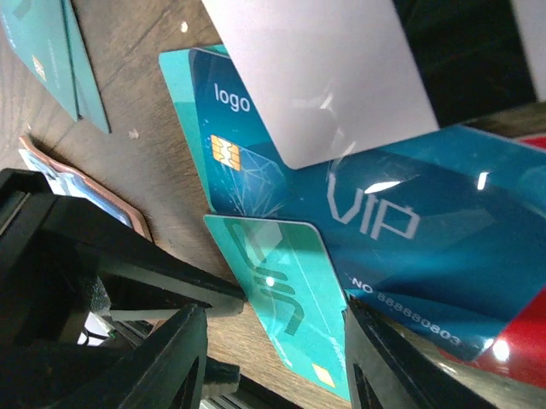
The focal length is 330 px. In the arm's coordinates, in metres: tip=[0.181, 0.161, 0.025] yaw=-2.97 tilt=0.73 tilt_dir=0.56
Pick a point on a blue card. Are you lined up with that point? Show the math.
Blue card: at (409, 221)
Where the gripper would land if lowered straight down: (307, 291)
Error right in the picture: about 0.022 m
Error up in the picture: about 0.043 m
Picture right, in the arm's axes = (cos(yaw), sin(yaw)) = (cos(-2.97), sin(-2.97)) = (-0.985, -0.171)
Picture up, in the arm's axes = (-sin(yaw), cos(yaw)) = (0.171, -0.985)
Move = error right * picture right + error up * picture up = 0.022 * (-0.985, -0.171) + 0.043 * (0.171, -0.985) = (-0.014, -0.046) m
Target = tip + move = (0.181, 0.161) + (-0.014, -0.046) = (0.167, 0.115) m
Distance to move = sqrt((-0.014)^2 + (-0.046)^2) = 0.048 m
Lined up (within 0.02 m)? 0.048 >= 0.02, so no
